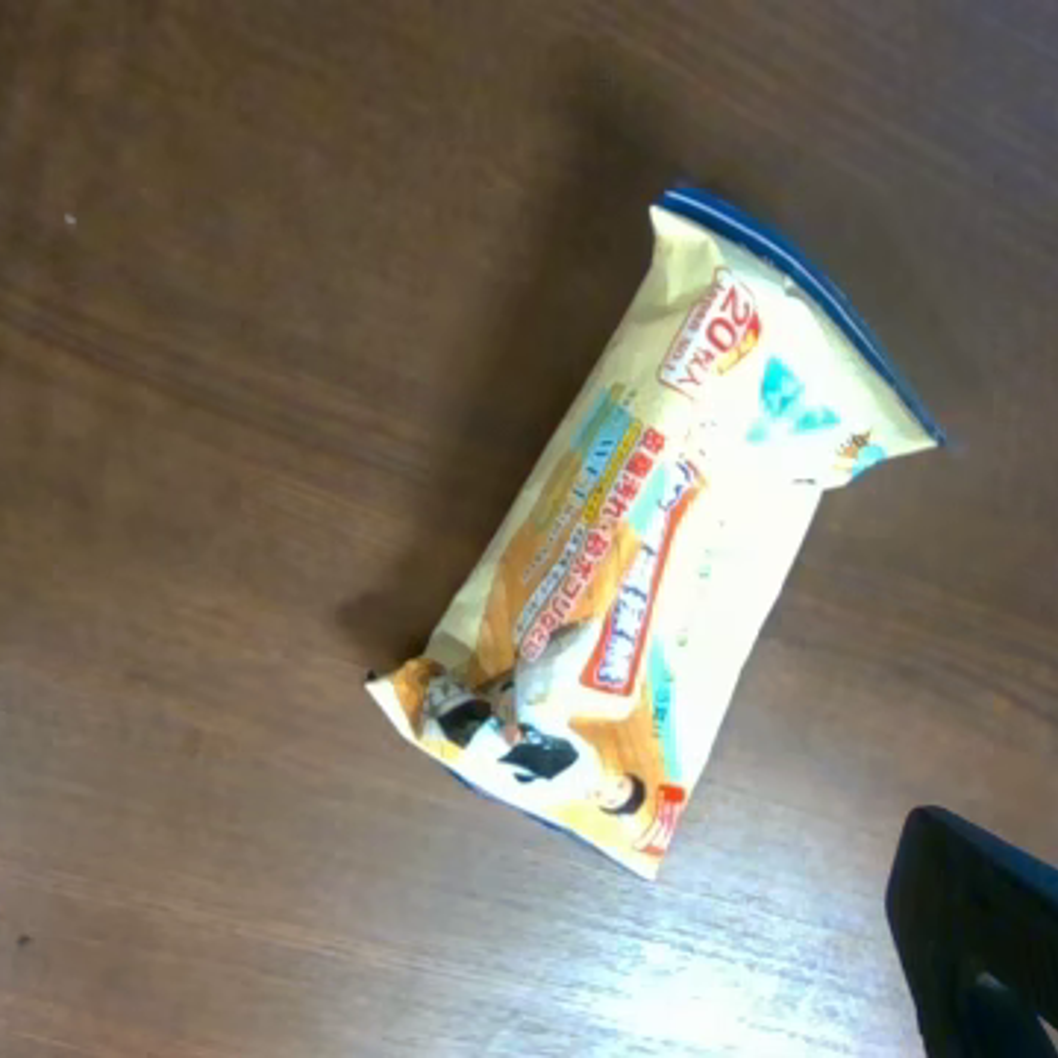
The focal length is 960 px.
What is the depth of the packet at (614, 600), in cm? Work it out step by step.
Actual size ≈ 19.8 cm
Opposite edges: (488, 793), (825, 280)
Size in pixels = √((825 - 488)² + (793 - 280)²) = 614 px
Depth = focal length × actual size / size in pixels = 960 × 19.8 / 614 = 31.0 cm
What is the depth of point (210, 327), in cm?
31.6
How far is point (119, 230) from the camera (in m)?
0.307
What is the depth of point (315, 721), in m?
0.343
